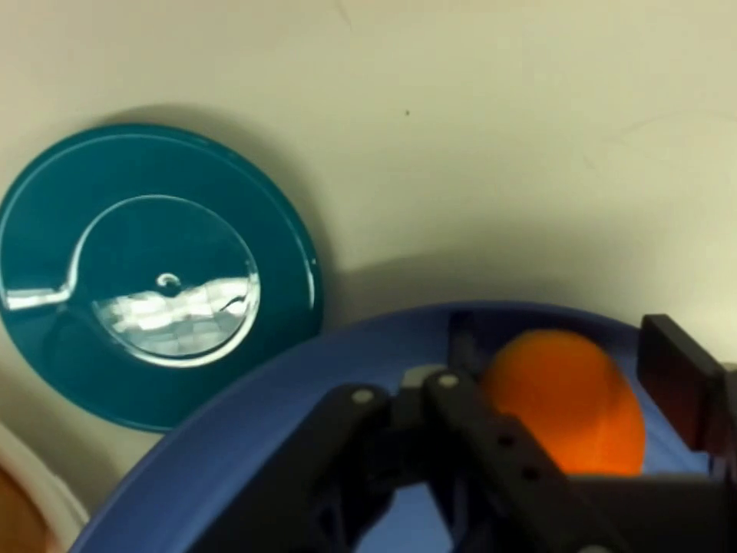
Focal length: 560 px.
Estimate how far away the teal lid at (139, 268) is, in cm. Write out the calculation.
True size ~ 9.8 cm
Edge pixels: (18, 349), (272, 181)
Size in pixels = sqrt((272 - 18)**2 + (349 - 181)**2) = 305 px
Distance = focal length * true size / size in pixels = 560 * 9.8 / 305 = 18.0 cm
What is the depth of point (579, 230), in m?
0.19
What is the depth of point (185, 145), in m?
0.17
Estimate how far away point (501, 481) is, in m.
0.09
